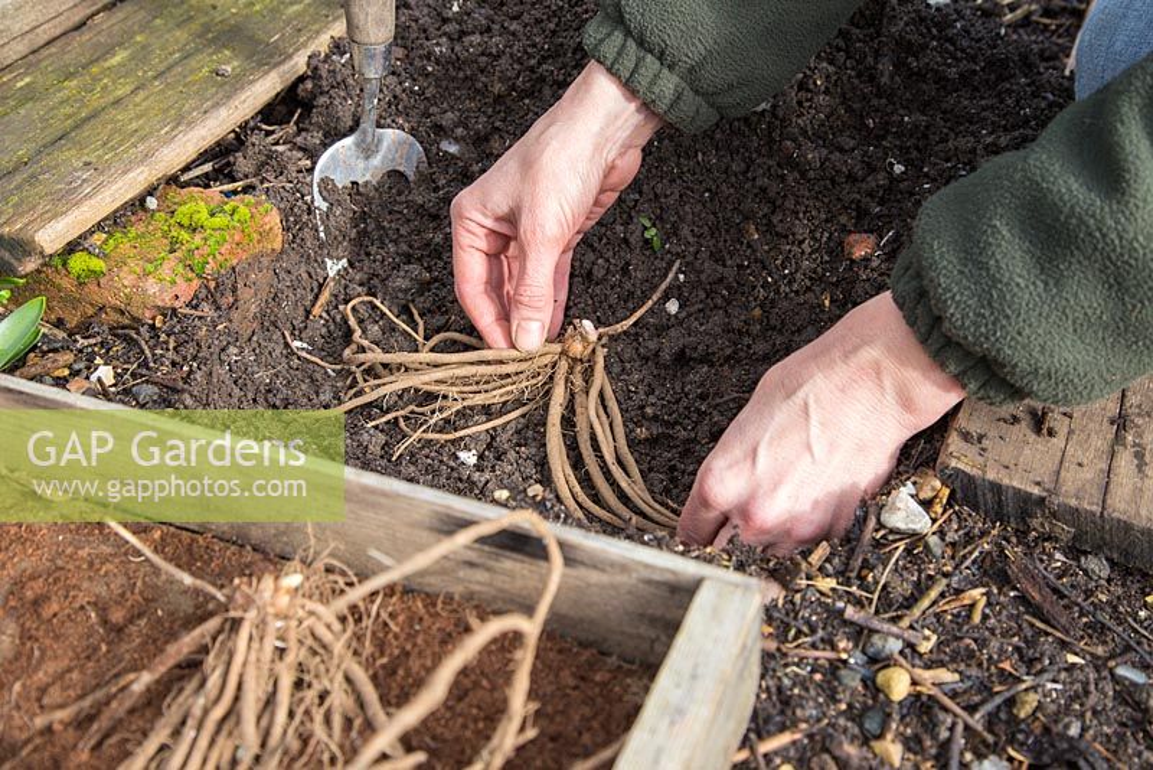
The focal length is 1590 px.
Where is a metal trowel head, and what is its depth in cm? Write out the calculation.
Pixel: (368, 152)
Opposite edges: (313, 188), (402, 131)
Size in the image = √((402 − 313)² + (188 − 131)²) = 106 px
True size ≈ 6.4 cm
Depth = focal length × true size / size in the image = 1590 × 6.4 / 106 = 96.0 cm
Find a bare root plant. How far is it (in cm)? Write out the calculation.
Pixel: (513, 398)
Opposite edges: (288, 341), (675, 508)
Size in the image = √((675 − 288)² + (508 − 341)²) = 421 px
True size ≈ 23.1 cm
Depth = focal length × true size / size in the image = 1590 × 23.1 / 421 = 87.2 cm
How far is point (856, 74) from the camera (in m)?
0.968
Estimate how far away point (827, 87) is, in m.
0.956
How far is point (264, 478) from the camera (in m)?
0.686
